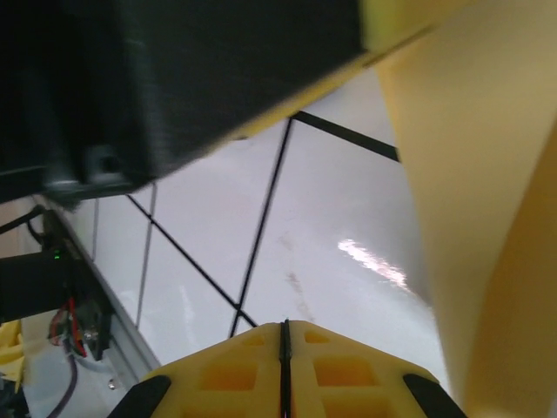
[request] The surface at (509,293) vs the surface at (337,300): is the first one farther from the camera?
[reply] no
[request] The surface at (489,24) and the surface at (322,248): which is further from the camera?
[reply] the surface at (322,248)
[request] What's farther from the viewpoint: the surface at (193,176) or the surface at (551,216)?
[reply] the surface at (193,176)
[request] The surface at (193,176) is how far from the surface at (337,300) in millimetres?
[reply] 108 mm
